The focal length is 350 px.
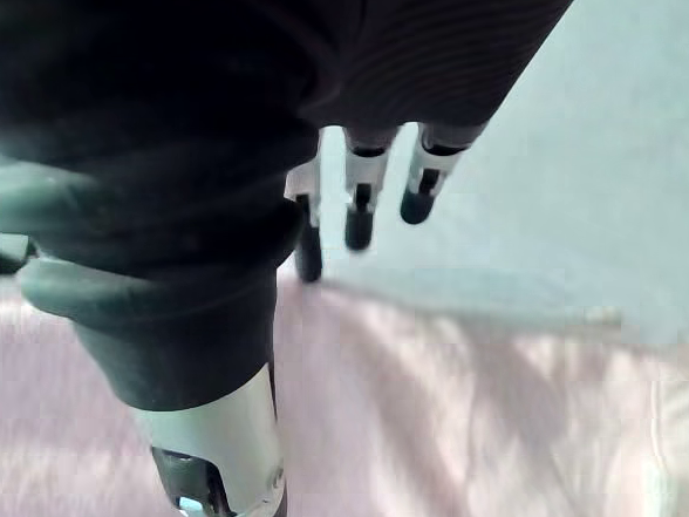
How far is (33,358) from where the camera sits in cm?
18.9

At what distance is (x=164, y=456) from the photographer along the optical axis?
7.3cm

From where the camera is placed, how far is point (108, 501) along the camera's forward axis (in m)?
0.172

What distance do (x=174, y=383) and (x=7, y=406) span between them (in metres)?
0.196

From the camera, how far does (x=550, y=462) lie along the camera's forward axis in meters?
0.189

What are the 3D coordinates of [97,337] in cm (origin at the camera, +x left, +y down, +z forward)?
(4.2, 1.4, 6.0)

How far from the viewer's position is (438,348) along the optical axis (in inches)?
7.94

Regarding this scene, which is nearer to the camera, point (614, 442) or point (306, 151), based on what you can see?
point (306, 151)

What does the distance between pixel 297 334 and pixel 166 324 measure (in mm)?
144

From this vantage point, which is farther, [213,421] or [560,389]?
[560,389]

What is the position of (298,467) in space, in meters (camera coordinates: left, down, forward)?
(0.024, 0.107, 0.181)

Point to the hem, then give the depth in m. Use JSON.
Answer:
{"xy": [457, 437], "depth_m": 0.190}

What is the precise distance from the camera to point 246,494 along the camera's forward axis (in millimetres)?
82

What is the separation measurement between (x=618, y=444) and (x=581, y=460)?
22 mm

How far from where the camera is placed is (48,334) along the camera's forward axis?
7.57 inches

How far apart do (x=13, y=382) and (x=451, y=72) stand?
25.2 cm

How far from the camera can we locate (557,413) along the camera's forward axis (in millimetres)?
196
